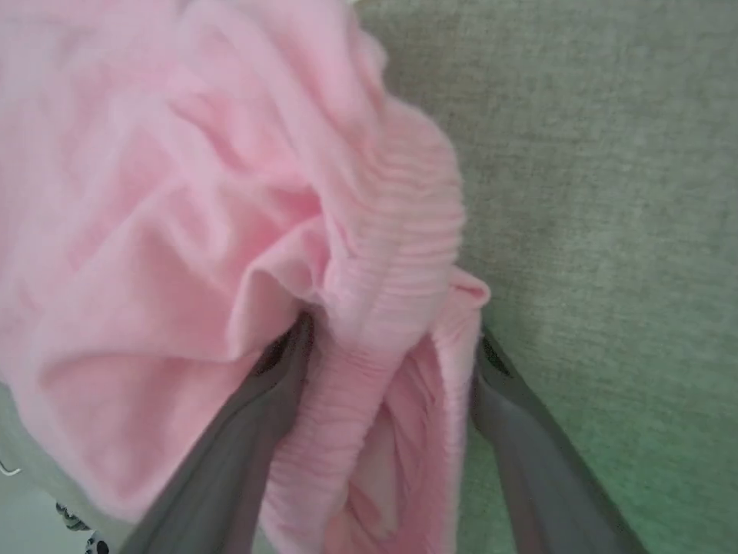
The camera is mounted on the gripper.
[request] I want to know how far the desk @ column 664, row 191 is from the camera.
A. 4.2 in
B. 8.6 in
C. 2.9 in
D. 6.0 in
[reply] C
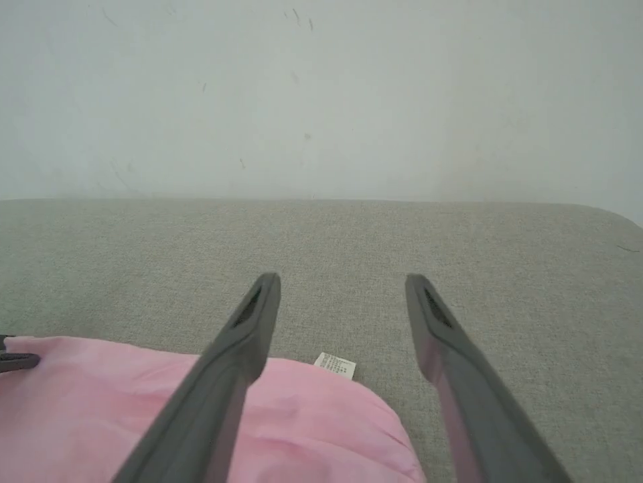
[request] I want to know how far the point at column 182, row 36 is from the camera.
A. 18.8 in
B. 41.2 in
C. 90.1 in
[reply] A
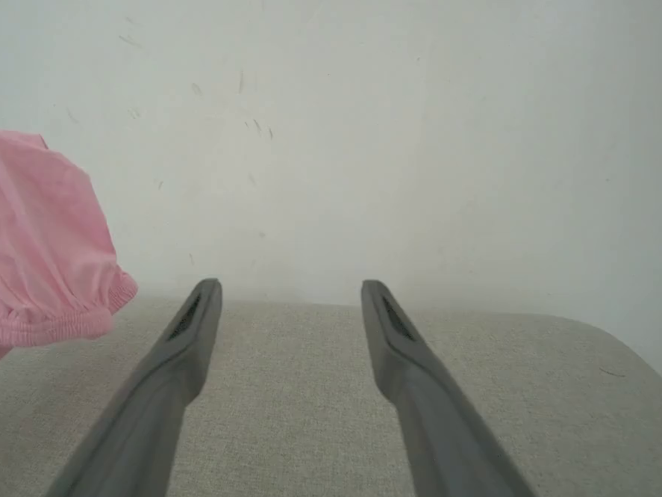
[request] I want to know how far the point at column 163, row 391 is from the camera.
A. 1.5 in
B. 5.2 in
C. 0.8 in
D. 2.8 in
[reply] D
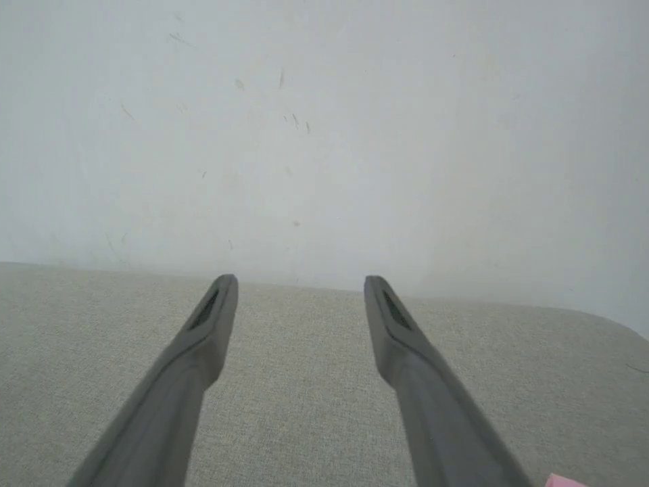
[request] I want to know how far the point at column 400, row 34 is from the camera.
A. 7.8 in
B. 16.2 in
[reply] B
